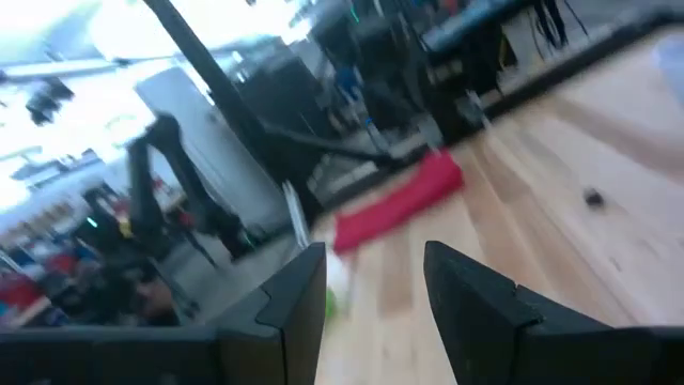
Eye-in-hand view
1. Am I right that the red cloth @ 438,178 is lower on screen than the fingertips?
No.
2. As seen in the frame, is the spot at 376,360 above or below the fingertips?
Below.
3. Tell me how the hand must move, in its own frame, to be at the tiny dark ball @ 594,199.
234 mm to the right, 67 mm down and 218 mm forward.
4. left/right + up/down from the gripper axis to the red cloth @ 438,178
134 mm to the right and 108 mm down.
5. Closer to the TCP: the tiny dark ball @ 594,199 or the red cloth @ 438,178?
The tiny dark ball.
